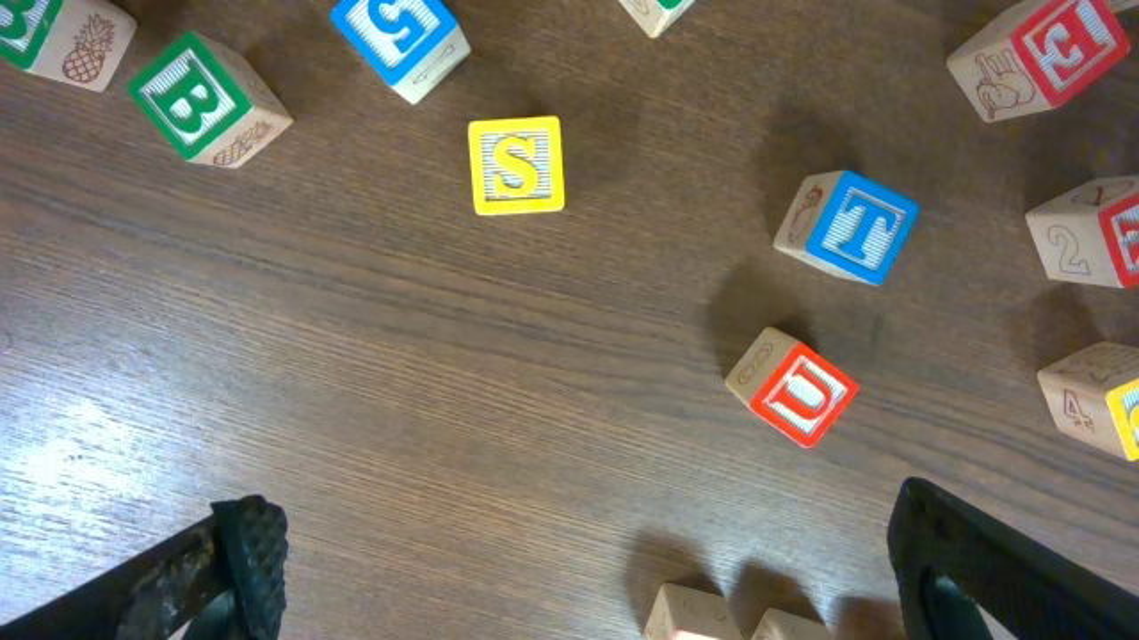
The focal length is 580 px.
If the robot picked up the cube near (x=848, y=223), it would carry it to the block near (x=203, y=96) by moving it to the left in the frame.
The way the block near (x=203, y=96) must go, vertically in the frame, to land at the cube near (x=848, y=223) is down.
